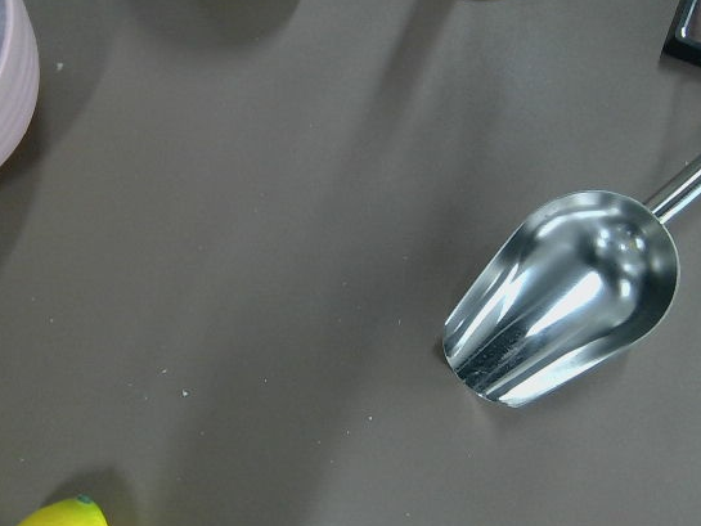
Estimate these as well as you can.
Could you check which is nearer to the camera, pixel (462, 100) or pixel (524, 327)? -> pixel (524, 327)
How far back from the lens is pixel (491, 315)? -> 14.3 in
Please report the distance between the lens and pixel (40, 194). -> 16.0 in
